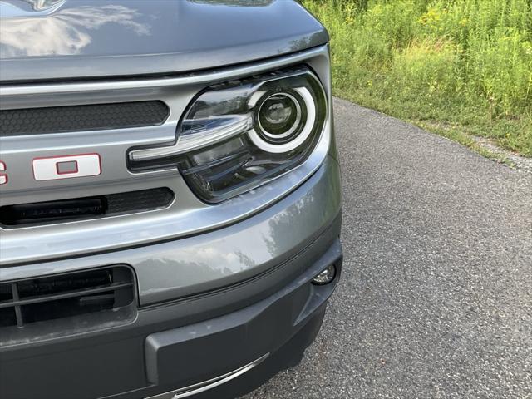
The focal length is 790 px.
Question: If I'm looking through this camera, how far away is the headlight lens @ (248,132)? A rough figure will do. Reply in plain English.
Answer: Measured from the camera, the headlight lens @ (248,132) is 1.6 metres away.

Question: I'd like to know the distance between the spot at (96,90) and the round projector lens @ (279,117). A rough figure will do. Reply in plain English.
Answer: distance from the spot at (96,90) to the round projector lens @ (279,117) is roughly 0.4 metres

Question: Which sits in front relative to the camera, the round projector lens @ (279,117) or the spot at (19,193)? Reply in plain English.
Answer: Of the round projector lens @ (279,117) and the spot at (19,193), the shallower in depth is the spot at (19,193).

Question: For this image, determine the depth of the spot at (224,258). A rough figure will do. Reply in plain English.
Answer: From where the picture was taken, the spot at (224,258) is about 1.6 metres away.

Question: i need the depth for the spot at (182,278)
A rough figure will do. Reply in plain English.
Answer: The distance between the lens and the spot at (182,278) is 1.5 metres.

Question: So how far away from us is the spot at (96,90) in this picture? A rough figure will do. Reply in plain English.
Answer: Along the camera's viewing axis, the spot at (96,90) is 1.5 metres out.

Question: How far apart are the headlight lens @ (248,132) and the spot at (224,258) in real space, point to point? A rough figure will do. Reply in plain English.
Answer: The segment joining the headlight lens @ (248,132) and the spot at (224,258) has a length of 0.3 metres.

